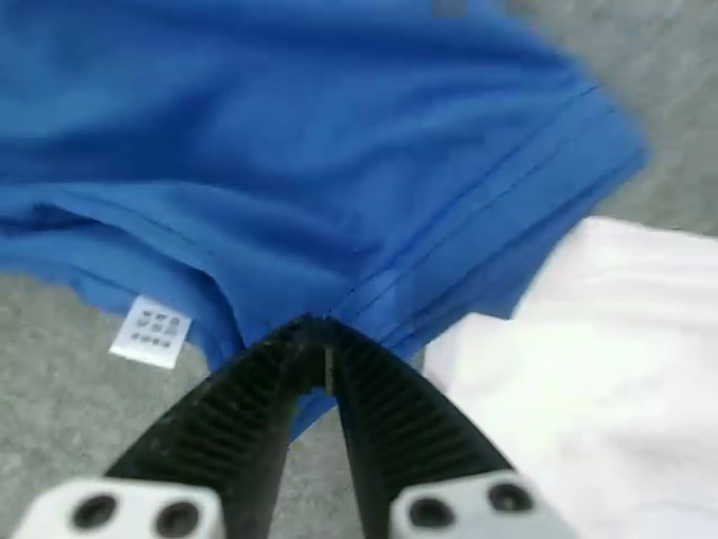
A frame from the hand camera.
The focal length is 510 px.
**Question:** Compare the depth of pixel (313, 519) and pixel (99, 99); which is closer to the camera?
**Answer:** pixel (99, 99)

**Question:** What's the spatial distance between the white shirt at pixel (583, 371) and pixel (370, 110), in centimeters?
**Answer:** approximately 12.3 centimeters

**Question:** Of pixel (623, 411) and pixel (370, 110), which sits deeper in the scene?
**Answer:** pixel (623, 411)

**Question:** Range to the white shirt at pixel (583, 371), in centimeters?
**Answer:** approximately 19.0 centimeters

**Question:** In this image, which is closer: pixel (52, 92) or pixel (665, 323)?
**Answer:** pixel (52, 92)

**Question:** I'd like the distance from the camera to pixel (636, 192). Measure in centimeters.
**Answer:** approximately 16.9 centimeters

